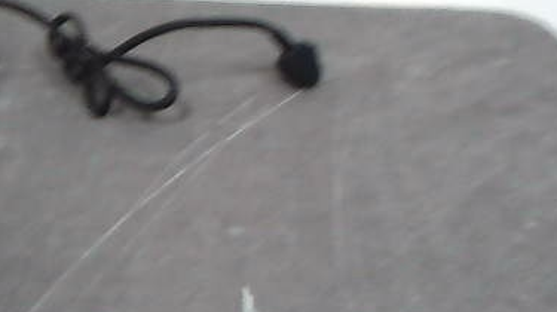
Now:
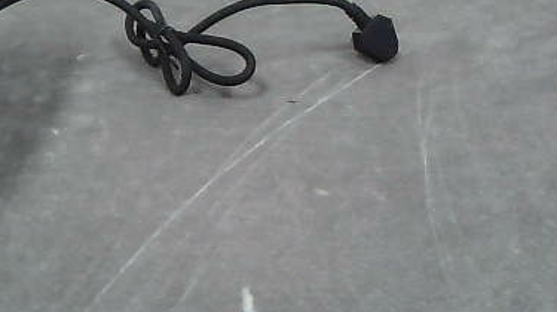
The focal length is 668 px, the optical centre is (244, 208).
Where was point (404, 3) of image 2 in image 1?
[331, 23]
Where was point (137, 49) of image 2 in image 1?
[58, 64]
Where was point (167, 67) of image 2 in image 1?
[88, 88]
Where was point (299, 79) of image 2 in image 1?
[221, 103]
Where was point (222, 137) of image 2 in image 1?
[140, 166]
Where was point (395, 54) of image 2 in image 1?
[317, 80]
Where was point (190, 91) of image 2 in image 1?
[111, 113]
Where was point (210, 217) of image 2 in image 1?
[121, 257]
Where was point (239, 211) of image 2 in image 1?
[152, 251]
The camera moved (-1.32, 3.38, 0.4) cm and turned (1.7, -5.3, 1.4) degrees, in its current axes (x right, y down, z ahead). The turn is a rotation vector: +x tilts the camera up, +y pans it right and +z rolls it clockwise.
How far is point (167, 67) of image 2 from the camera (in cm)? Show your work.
In image 1: (88, 88)
Lens distortion: small
With the camera's turn undone = (88, 88) rotated by (-1.7, 5.3, -1.4) degrees = (150, 113)
Parallax in y = 113 − 67 = 46 px
Pixels from centre = 113 − 208 = -95 px
Depth = (focal length × move down − pixels from centre × move ahead) ÷ parallax = (668 × 3.38 − (-95) × 0.4) ÷ 46 = (2257.84 − (-38)) ÷ 46 = 2295.84 ÷ 46 = 49.9 cm
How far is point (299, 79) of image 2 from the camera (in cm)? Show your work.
In image 1: (221, 103)
Lens distortion: small
With the camera's turn undone = (221, 103) rotated by (-1.7, 5.3, -1.4) degrees = (280, 123)
Parallax in y = 123 − 79 = 44 px
Pixels from centre = 123 − 208 = -85 px
Depth = (focal length × move down − pixels from centre × move ahead) ÷ parallax = (668 × 3.38 − (-85) × 0.4) ÷ 44 = (2257.84 − (-34)) ÷ 44 = 2291.84 ÷ 44 = 52.1 cm
